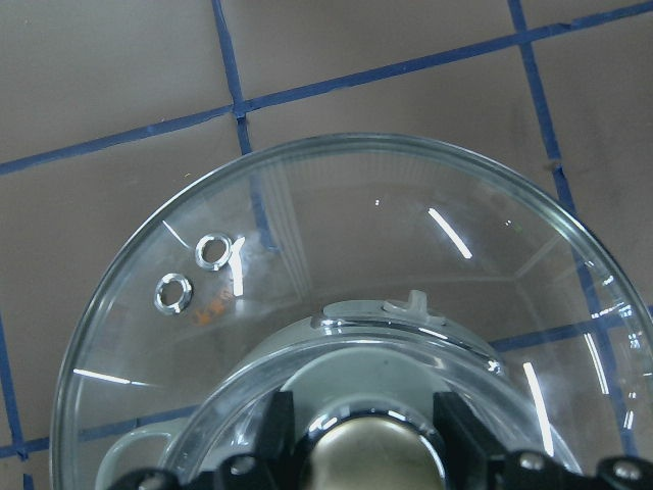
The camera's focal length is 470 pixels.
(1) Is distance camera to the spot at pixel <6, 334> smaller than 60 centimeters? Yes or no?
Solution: yes
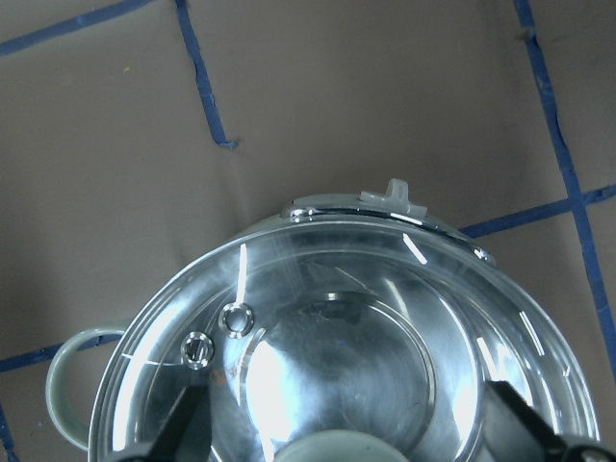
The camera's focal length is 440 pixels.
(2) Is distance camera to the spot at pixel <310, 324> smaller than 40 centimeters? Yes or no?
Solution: yes
